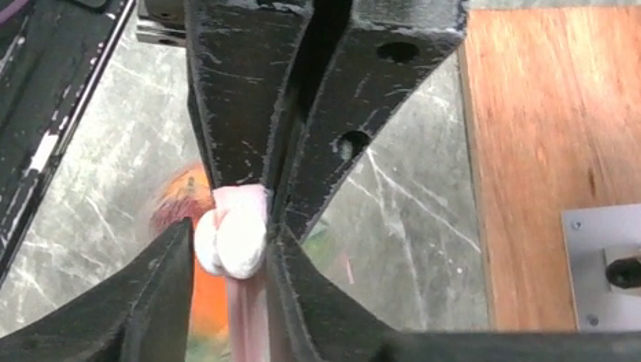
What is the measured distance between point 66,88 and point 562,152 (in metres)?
0.402

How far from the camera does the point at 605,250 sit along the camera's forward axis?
503mm

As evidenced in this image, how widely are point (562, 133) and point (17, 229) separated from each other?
0.439m

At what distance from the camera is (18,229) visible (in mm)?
425

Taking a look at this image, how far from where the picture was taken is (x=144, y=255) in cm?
11.5

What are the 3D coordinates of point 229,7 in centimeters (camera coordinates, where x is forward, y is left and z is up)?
(9.9, 1.5, 2.9)

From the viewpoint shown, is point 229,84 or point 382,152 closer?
point 229,84

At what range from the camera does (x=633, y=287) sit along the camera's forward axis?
464 mm

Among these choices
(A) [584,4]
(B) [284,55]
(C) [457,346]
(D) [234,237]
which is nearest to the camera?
(C) [457,346]

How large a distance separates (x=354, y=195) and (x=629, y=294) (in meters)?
0.216

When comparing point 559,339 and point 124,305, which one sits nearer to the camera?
point 559,339

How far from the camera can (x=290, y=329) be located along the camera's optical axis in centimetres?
8.2

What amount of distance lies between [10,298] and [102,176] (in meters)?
0.112

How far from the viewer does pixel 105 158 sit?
0.444 meters

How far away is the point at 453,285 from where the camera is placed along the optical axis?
492 mm

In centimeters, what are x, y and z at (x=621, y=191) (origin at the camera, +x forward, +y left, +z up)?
(51.7, -24.3, -0.8)

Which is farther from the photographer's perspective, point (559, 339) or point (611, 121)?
point (611, 121)

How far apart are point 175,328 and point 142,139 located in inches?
14.04

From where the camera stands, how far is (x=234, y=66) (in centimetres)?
11.5

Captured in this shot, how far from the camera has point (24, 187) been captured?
42.8cm

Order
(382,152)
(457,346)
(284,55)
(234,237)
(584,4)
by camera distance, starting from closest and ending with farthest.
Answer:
(457,346), (284,55), (234,237), (382,152), (584,4)

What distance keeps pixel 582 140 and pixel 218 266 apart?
1.483ft

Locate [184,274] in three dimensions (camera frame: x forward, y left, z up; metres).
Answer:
(0.131, 0.030, -0.021)
